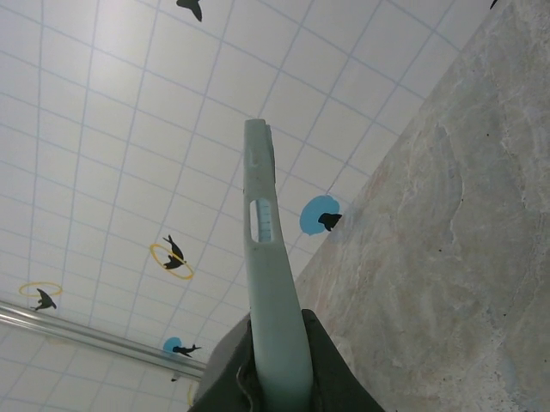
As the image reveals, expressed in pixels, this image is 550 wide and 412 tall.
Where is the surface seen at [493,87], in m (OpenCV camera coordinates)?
(0.211, -0.116, 0.325)

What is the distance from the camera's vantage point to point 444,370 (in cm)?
25.1

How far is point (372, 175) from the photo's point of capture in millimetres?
513

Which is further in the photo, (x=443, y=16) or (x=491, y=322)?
(x=443, y=16)

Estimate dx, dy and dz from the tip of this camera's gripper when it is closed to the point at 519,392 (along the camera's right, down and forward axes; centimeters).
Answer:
(14.0, 7.5, 10.1)

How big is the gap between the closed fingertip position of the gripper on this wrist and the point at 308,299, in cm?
48.0

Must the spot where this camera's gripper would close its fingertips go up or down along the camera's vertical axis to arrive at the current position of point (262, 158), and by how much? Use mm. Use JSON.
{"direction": "up", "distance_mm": 52}

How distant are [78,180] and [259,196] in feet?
1.96

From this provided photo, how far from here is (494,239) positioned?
25.5 cm

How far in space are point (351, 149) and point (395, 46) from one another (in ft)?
0.50

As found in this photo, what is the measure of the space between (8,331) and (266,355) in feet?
3.19

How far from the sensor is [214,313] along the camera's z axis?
30.20 inches

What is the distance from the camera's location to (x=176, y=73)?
0.47 m

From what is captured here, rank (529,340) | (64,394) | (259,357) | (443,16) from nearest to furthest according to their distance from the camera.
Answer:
(259,357) → (529,340) → (443,16) → (64,394)

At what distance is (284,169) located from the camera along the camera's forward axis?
548mm

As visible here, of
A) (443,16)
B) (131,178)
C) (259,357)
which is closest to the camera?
(259,357)

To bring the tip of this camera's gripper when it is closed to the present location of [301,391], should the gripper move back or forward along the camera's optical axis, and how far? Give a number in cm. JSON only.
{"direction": "back", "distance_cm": 2.9}

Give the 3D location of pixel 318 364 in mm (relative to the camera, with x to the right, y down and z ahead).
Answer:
(8, 30, 64)

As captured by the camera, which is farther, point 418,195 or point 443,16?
point 443,16

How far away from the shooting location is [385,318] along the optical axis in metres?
0.34

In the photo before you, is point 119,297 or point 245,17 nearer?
point 245,17

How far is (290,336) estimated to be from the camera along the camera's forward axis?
70mm

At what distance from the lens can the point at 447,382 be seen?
244mm

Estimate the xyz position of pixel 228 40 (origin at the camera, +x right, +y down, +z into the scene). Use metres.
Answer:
(-0.067, -0.221, 0.446)

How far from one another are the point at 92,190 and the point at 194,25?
13.56 inches

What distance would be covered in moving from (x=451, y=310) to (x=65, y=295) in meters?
0.81

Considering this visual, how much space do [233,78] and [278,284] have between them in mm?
447
